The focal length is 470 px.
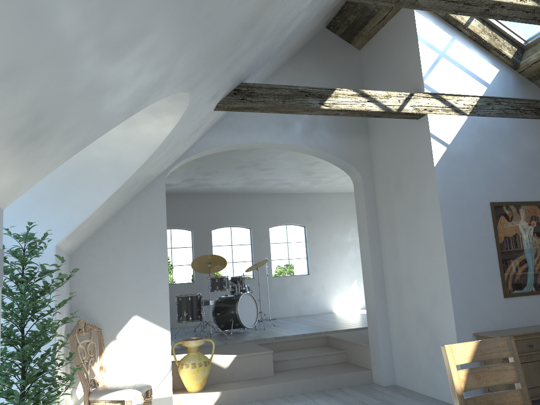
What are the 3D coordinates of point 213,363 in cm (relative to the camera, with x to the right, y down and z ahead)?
(-71, 205, 594)

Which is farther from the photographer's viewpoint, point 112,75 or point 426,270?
point 426,270

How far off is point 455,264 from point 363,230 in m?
1.50

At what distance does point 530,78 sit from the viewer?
567 cm

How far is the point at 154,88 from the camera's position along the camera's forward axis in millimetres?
2447

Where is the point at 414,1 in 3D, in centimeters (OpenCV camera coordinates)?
(92, -128, 298)

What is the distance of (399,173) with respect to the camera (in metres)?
5.70

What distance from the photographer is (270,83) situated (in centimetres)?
607

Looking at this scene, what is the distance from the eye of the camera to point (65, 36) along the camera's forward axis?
1.34m

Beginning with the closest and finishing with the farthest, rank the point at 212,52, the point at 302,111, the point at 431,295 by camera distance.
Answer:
the point at 212,52, the point at 302,111, the point at 431,295

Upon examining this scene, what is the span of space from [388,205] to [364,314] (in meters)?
4.96

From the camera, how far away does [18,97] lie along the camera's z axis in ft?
4.63

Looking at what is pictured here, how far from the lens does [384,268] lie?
6.06 m

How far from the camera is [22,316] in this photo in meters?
3.14

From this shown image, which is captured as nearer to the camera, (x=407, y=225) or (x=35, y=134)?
(x=35, y=134)

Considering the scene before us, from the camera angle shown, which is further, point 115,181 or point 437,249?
point 437,249

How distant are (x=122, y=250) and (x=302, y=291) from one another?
261 inches

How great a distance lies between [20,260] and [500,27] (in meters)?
5.55

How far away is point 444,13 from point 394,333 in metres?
3.87

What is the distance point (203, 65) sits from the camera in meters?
2.86

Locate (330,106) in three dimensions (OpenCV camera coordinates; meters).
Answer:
(0.62, -0.99, 4.83)

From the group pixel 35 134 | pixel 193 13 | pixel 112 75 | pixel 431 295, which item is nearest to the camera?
pixel 35 134

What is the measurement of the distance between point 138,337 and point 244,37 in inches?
136
